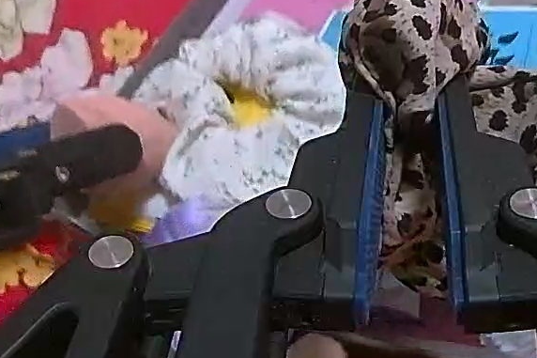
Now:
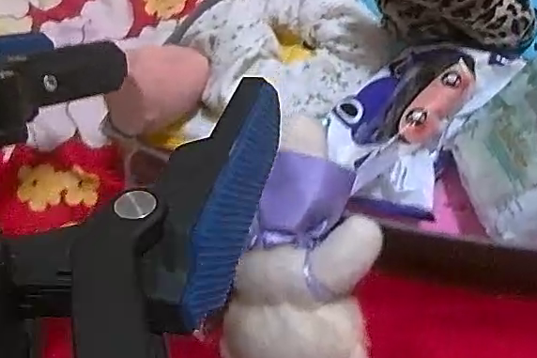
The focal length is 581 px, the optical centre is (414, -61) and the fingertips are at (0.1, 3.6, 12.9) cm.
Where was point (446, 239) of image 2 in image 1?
[427, 347]
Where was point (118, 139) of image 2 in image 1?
[69, 216]
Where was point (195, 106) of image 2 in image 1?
[153, 183]
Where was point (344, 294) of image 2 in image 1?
out of view
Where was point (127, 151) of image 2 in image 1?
[79, 230]
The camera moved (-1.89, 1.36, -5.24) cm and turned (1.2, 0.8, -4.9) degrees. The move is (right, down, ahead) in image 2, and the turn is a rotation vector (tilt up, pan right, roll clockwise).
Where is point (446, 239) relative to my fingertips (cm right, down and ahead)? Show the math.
Match in image 1: (427, 347)
Lens distortion: too large to triangulate
Estimated depth: about 17.5 cm
Right of the camera: about 1.1 cm
Down from the camera: about 10.0 cm
Offset = (right, down, depth) - fingertips = (1.1, 10.0, 17.5) - (0.1, 3.6, 12.9) = (1.0, 6.4, 4.6) cm
Would closing now pinch that exact spot? no
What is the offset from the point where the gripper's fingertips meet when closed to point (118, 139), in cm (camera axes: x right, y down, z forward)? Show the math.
Match in image 1: (69, 216)
Lens distortion: too large to triangulate
Estimated depth: about 23.3 cm
Right of the camera: about -13.7 cm
Down from the camera: about 9.3 cm
Offset = (right, down, depth) - fingertips = (-13.7, 9.3, 23.3) - (0.1, 3.6, 12.9) = (-13.8, 5.7, 10.4) cm
Would closing now pinch that exact spot? no
